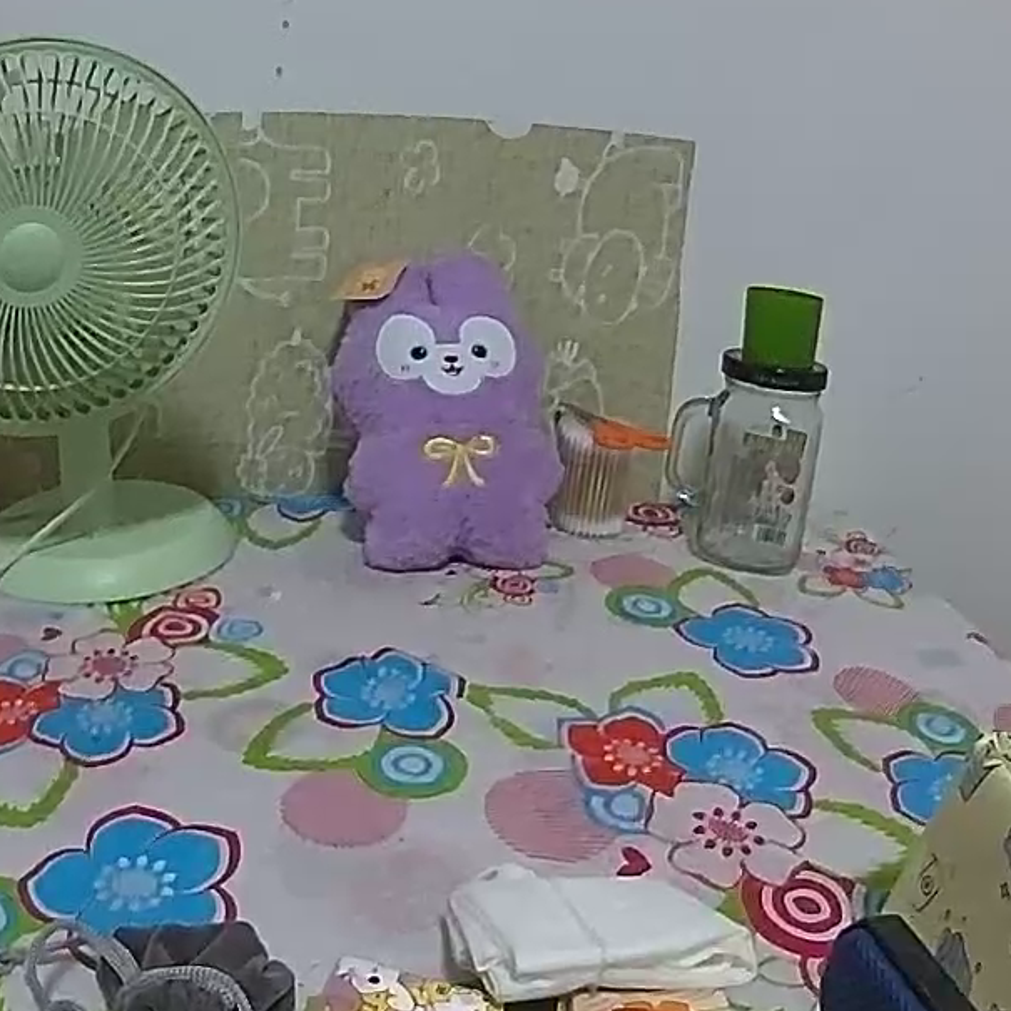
Out of the purple plush and the white cloth located at (530,934), which is bigger in real life?
(A) the white cloth (B) the purple plush
B
left or right: which way does the green fan go to reach the purple plush?
(A) right (B) left
A
What horizontal direction, left or right, takes the white cloth located at (530,934) to the green fan in this picture?
(A) left (B) right
A
Is the white cloth located at (530,934) supposed to come closer to the camera or go farther from the camera to get to the purple plush?
(A) farther (B) closer
A
Starting from the green fan, which way in the image do you go to reach the white cloth located at (530,934): up or down?
(A) down (B) up
A
